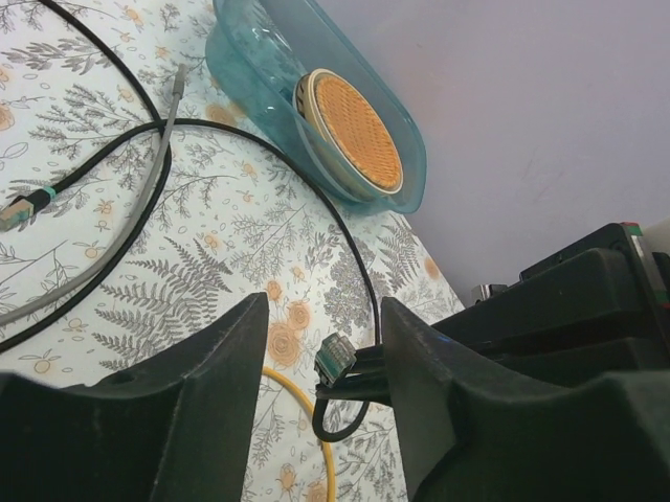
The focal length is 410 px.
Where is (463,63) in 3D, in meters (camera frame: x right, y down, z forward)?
(0.202, -0.284, 0.604)

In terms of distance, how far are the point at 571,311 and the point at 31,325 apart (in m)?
0.301

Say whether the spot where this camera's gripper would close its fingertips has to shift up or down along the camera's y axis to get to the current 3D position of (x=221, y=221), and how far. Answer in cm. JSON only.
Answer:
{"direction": "up", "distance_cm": 5.2}

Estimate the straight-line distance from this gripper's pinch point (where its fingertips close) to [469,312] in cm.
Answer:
5.7

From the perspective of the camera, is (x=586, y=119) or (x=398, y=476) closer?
(x=398, y=476)

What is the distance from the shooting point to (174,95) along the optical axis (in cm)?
41.1

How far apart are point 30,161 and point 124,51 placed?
171 millimetres

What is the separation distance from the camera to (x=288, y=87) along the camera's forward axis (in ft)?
1.892

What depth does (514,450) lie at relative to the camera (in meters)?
0.051

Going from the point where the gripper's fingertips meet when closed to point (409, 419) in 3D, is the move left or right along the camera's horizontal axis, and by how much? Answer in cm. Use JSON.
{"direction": "right", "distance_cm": 2.1}

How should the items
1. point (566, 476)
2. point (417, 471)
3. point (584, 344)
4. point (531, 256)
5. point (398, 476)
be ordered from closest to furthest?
point (566, 476) → point (417, 471) → point (584, 344) → point (398, 476) → point (531, 256)

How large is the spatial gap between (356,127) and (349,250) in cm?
19.6

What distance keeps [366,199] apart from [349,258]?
0.083 m

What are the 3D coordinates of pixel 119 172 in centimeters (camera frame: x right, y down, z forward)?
(-17.9, -7.2, 35.3)

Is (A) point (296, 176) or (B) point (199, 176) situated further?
(A) point (296, 176)

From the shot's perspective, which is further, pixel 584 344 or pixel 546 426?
pixel 584 344

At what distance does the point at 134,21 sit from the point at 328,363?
0.446 meters

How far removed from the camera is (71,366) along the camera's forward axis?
271 mm

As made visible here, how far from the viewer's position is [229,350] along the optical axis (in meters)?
0.094

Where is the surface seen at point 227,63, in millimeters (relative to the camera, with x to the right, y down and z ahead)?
(-107, -207, 440)

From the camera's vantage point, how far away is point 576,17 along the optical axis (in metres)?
0.522

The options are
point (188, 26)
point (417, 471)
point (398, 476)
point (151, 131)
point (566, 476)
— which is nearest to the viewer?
point (566, 476)

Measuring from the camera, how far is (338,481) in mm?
386

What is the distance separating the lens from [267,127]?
0.496 metres

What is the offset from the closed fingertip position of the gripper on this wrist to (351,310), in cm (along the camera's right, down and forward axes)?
(3.1, 4.9, 35.0)

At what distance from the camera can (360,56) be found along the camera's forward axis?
62.8cm

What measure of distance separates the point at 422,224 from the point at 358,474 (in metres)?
0.459
